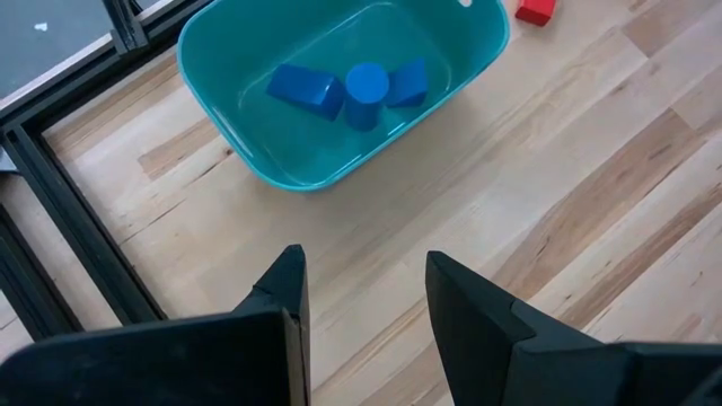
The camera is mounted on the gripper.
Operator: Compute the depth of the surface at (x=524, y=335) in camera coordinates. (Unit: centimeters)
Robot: 6.1 centimeters
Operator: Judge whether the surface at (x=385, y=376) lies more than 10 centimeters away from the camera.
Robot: yes
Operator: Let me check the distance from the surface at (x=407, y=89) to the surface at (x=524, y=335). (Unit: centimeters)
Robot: 26.9 centimeters
